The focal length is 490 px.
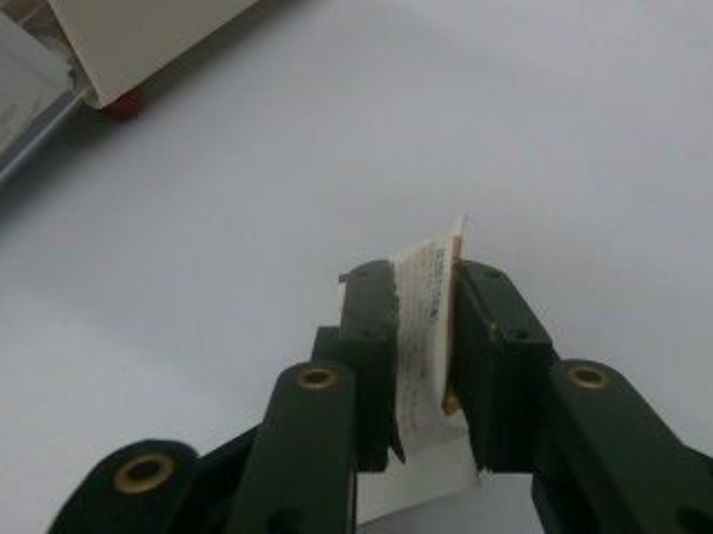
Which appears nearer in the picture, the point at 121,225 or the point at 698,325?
the point at 698,325

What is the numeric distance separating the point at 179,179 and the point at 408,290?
108mm

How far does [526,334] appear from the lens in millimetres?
73

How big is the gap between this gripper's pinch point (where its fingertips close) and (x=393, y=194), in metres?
0.07

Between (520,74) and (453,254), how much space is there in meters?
0.14

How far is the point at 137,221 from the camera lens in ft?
0.53

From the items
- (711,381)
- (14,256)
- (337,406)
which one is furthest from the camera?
(14,256)

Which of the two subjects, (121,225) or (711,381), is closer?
(711,381)

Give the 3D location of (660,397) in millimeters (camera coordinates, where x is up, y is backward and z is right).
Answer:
(-36, -129, 84)

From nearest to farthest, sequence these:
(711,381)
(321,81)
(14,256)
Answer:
1. (711,381)
2. (14,256)
3. (321,81)

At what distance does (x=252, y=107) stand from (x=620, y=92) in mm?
155

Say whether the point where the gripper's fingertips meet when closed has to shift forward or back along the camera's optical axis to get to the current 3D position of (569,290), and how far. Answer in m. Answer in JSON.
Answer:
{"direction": "forward", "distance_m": 0.035}

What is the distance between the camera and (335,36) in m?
0.22

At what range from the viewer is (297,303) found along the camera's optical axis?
5.72 inches

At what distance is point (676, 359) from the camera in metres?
0.14

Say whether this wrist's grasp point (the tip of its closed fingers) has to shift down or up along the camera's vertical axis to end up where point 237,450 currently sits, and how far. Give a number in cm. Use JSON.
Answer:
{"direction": "down", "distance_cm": 1.8}

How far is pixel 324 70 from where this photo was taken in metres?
0.21

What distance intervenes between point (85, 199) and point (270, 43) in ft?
0.35

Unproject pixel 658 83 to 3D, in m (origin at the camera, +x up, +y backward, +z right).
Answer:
(0.081, -0.206, 0.133)

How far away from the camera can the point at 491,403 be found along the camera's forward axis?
7.3 cm

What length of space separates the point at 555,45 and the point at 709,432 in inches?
6.95

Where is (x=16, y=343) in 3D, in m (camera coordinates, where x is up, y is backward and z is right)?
(-0.022, -0.139, -0.095)

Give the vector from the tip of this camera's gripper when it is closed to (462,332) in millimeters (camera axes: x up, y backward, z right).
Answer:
(-5, 25, 5)

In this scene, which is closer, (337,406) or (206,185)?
(337,406)

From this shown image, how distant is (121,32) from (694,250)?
20.2 centimetres

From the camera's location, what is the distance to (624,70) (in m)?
0.21

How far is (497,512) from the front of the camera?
0.11 metres
